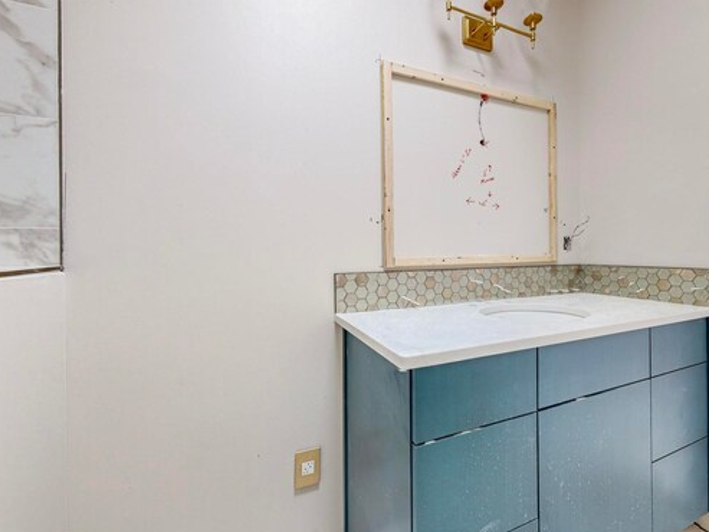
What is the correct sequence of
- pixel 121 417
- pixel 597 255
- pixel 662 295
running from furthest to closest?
pixel 597 255
pixel 662 295
pixel 121 417

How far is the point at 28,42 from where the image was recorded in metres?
1.00

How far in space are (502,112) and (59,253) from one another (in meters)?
1.69

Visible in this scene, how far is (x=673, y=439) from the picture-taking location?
1113 mm

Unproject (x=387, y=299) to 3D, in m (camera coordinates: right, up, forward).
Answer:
(0.14, -0.13, 1.36)

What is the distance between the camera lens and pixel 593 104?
162 centimetres

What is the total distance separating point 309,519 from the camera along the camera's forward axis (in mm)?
1300

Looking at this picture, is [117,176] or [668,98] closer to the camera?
[117,176]

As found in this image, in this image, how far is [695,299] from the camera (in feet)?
3.99

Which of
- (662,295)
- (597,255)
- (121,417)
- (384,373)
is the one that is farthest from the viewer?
(597,255)

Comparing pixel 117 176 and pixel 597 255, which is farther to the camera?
pixel 597 255

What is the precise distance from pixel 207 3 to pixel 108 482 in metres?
1.47

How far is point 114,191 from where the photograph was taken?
43.1 inches

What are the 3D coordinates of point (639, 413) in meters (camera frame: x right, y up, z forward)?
(0.91, -0.47, 1.04)

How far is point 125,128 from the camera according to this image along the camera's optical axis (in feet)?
3.59

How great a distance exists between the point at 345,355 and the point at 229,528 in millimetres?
639

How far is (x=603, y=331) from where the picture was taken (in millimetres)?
957

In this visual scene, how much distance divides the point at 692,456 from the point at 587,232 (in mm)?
1012

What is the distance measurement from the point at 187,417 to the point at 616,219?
193 cm

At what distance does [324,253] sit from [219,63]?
2.30 ft

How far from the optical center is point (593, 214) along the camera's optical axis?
1647 mm

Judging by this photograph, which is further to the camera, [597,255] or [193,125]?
[597,255]

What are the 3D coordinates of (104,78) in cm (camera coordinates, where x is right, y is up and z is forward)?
(-70, 54, 107)
